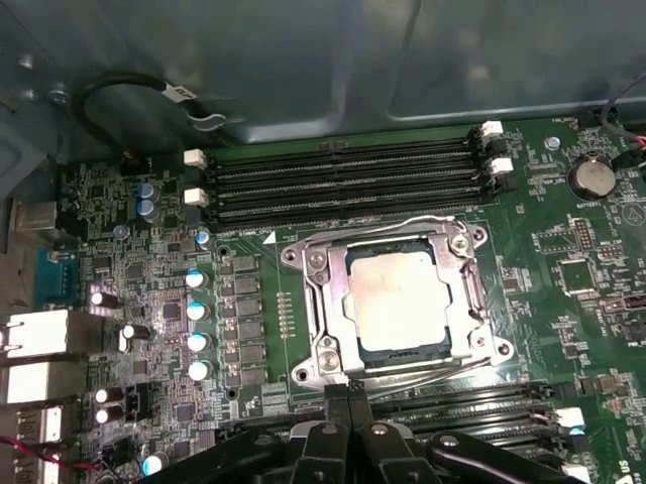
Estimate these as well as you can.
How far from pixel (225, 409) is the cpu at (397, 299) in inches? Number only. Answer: 4
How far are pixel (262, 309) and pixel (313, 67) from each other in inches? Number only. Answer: 4
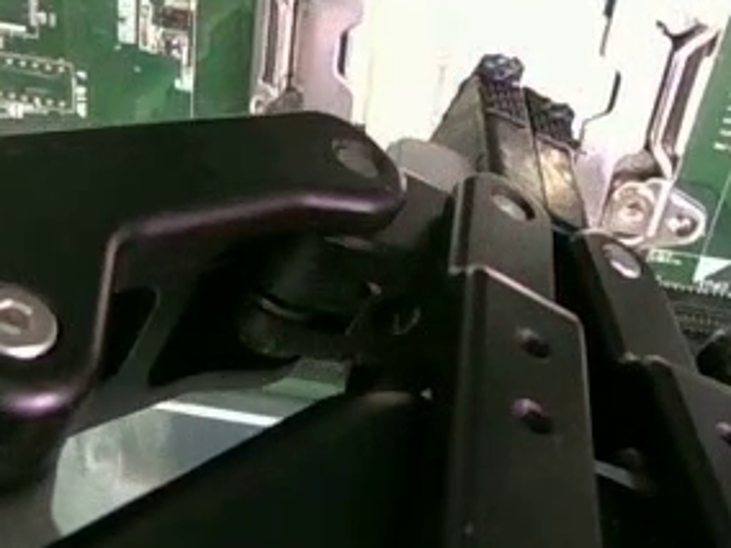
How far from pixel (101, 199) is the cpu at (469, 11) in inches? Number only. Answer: 4
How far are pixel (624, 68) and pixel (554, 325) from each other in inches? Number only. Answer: 4
